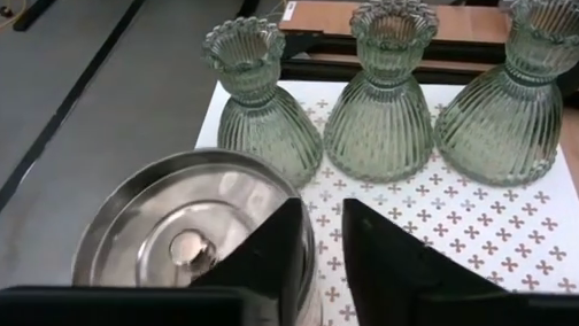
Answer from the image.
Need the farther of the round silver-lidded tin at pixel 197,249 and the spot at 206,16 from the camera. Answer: The spot at 206,16, by depth.
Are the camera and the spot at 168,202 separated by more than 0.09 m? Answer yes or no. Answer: Yes.
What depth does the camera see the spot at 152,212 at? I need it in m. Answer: That's 0.130 m.
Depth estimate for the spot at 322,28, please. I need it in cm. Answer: Roughly 55.4 cm from the viewpoint.
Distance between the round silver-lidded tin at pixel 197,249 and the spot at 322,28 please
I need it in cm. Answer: About 49.8 cm.
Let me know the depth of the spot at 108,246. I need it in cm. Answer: About 12.5 cm from the camera.
